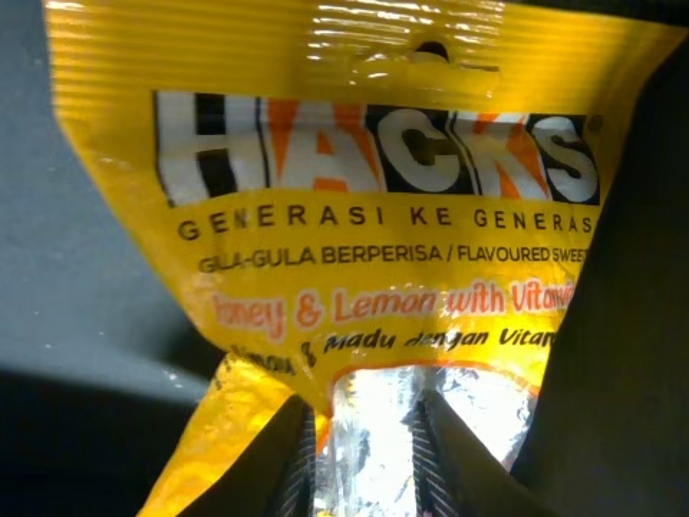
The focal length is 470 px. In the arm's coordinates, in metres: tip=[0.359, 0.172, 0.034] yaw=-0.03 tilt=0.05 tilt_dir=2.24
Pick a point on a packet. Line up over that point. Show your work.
Packet: pixel (349, 151)
Going straight down, the gripper lands at: (362, 427)
Gap right in the image ~ -0.004 m
Gap up in the image ~ 0.054 m
Image right, in the arm's axes = (cos(yaw), sin(yaw)) = (cos(-0.03), sin(-0.03)) = (1.000, -0.030)
Image up, in the arm's axes = (-sin(yaw), cos(yaw)) = (0.030, 1.000)
Move = gap right * image right + gap up * image up = -0.004 * (1.000, -0.030) + 0.054 * (0.030, 1.000) = (-0.002, 0.054) m
Goal = tip + move = (0.359, 0.172) + (-0.002, 0.054) = (0.357, 0.226) m
Length of the move = sqrt((-0.002)**2 + 0.054**2) = 0.054 m
Lined up before the move (within 0.02 m)? 0.054 >= 0.02, so no
